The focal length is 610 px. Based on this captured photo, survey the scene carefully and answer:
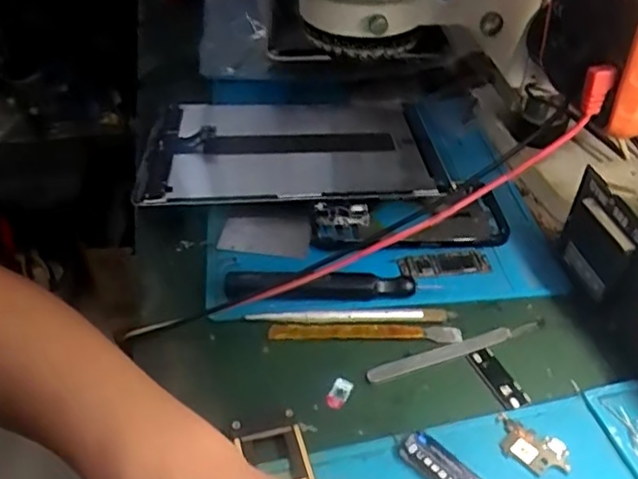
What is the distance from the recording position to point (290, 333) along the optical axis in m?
0.383

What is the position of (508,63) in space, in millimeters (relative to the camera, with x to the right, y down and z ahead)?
(136, -126, 437)

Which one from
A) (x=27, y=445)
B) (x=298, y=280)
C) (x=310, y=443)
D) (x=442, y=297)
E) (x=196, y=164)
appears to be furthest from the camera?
(x=27, y=445)

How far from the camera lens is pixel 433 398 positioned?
13.79 inches

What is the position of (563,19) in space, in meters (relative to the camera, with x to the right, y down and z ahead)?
(0.131, -0.118, 0.325)

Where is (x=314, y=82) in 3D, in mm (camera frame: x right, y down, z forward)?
(-5, -150, 581)

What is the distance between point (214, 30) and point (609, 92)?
0.420 m

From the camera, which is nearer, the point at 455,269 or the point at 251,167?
the point at 455,269

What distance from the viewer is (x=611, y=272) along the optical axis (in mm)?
362

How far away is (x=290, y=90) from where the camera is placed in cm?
57.5

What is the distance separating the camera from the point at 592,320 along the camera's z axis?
38.0 cm

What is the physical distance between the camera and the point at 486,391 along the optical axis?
351mm

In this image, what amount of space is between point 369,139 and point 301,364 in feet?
0.773

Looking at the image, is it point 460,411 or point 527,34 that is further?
point 527,34

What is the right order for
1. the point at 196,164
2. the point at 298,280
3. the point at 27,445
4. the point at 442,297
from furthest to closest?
1. the point at 27,445
2. the point at 196,164
3. the point at 442,297
4. the point at 298,280

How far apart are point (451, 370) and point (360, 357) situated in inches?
2.17

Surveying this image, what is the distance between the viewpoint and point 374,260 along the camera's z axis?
43.4cm

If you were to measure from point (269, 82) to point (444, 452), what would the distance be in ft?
1.243

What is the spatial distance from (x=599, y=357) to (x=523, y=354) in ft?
0.146

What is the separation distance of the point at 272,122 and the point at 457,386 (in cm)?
32.1

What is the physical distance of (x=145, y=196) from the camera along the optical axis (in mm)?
444

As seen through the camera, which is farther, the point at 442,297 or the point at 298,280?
the point at 442,297

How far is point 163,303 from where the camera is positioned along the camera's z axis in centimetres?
39.9
